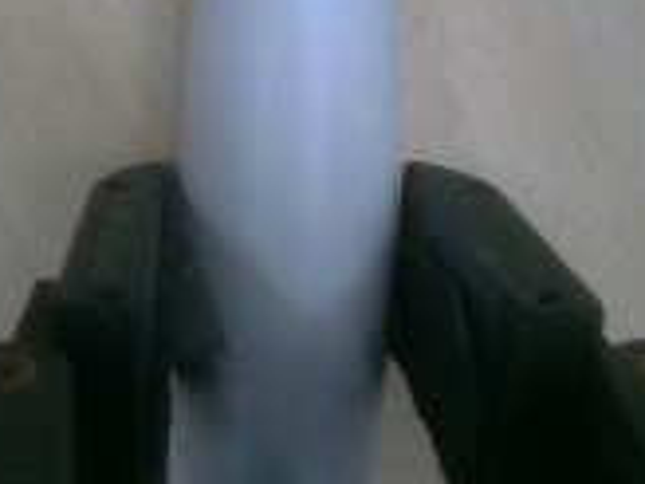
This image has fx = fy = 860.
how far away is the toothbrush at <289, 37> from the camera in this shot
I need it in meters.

0.079

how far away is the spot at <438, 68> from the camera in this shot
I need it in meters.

0.114

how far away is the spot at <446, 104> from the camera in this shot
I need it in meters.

0.115

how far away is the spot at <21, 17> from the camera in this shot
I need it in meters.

0.103

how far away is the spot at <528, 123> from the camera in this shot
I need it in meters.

0.118

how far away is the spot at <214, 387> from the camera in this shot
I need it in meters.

0.087

